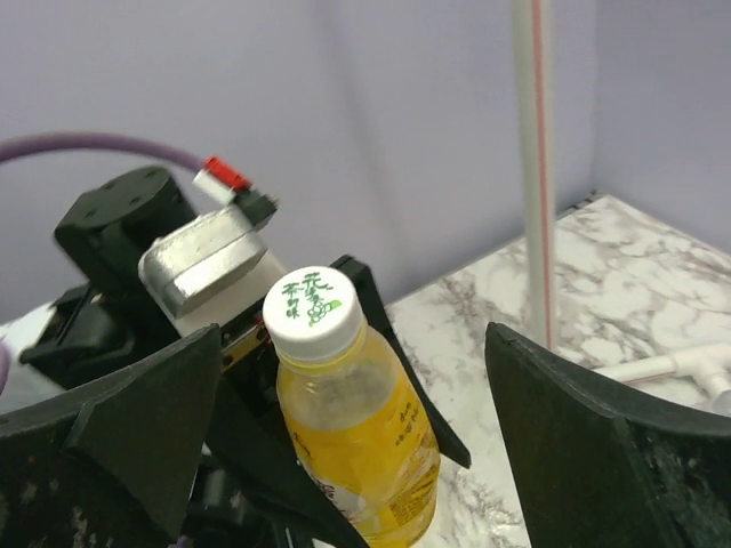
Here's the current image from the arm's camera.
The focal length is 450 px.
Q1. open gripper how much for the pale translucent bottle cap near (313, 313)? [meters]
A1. 0.03 m

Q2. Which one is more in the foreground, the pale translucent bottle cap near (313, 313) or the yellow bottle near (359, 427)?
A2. The pale translucent bottle cap

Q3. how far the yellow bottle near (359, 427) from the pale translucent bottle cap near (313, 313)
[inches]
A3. 2 in

